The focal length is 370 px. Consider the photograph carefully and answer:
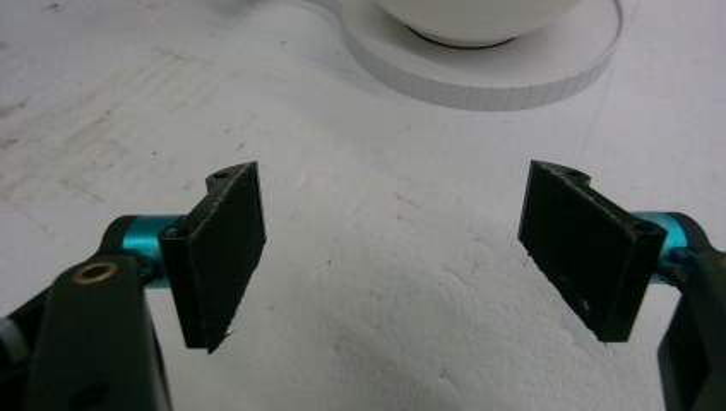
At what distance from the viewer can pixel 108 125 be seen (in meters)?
0.20

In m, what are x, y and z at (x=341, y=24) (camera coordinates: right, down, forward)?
(-0.013, -0.118, 0.241)

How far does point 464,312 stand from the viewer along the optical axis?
0.14 metres

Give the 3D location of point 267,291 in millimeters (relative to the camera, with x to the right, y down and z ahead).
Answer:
(-36, 33, 144)

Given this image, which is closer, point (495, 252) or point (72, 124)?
point (495, 252)

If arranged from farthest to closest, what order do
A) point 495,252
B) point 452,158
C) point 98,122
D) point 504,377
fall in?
point 98,122
point 452,158
point 495,252
point 504,377

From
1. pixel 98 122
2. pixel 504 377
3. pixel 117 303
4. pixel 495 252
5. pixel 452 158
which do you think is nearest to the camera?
pixel 117 303

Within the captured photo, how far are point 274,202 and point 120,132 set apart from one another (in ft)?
0.33

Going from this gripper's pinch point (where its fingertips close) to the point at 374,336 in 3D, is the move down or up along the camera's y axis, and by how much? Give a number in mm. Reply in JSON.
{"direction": "down", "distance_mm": 38}

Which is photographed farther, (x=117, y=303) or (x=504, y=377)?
(x=504, y=377)

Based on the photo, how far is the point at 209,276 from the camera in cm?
8.0

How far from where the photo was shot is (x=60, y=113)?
0.21 m

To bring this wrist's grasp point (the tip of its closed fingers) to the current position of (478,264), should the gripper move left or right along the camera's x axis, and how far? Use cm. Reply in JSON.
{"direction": "right", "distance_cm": 3.7}

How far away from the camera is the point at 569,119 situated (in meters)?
0.19

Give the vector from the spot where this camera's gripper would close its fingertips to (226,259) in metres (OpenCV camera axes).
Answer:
(-0.041, 0.004, -0.025)

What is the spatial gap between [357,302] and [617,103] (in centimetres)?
16.9

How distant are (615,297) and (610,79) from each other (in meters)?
0.17

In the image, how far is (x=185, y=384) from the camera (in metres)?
0.13

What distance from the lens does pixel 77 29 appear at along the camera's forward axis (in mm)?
255

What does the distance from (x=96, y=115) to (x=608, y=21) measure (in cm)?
29.3

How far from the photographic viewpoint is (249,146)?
0.19 metres

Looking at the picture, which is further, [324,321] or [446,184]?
[446,184]

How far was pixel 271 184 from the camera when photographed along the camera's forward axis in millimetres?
172

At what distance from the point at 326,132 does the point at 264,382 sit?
117 mm

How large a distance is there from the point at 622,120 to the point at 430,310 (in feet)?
0.46

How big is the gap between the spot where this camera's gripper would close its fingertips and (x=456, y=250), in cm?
4.8

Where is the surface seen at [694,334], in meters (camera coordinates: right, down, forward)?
(0.056, 0.022, 0.063)
